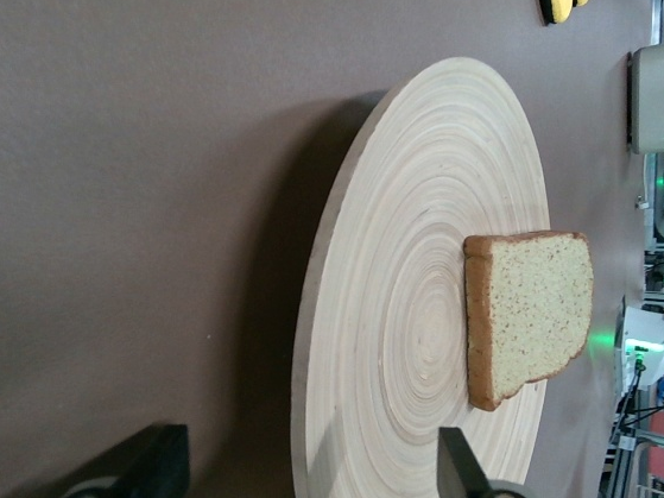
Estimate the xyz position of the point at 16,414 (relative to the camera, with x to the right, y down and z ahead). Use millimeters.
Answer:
(-77, 40, 112)

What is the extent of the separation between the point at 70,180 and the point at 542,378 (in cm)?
32.4

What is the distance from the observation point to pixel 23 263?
113 millimetres

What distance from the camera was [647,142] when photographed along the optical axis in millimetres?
1104

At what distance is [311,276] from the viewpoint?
14.4 cm

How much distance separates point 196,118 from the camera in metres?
0.15

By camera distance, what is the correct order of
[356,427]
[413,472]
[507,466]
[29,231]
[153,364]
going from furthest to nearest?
[507,466]
[413,472]
[356,427]
[153,364]
[29,231]

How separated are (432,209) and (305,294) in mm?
133

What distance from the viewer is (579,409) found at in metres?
0.71

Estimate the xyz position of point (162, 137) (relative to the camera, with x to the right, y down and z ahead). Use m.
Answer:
(-0.052, -0.034, 0.143)

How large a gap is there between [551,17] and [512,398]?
15.55 inches

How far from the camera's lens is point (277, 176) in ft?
0.60

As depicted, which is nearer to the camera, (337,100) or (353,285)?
(353,285)

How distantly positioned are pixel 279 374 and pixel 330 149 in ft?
0.33

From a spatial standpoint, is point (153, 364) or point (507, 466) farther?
point (507, 466)

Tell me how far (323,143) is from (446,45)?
15.2 centimetres

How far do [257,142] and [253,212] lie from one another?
0.03 metres

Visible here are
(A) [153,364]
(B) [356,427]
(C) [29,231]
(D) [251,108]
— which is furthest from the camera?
(B) [356,427]

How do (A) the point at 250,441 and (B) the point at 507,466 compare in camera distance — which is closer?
(A) the point at 250,441

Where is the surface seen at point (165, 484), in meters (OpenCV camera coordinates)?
(-0.049, 0.069, 0.132)

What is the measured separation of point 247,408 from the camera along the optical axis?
0.561 ft

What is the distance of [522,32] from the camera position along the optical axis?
0.43 meters

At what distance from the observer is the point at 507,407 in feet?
1.10
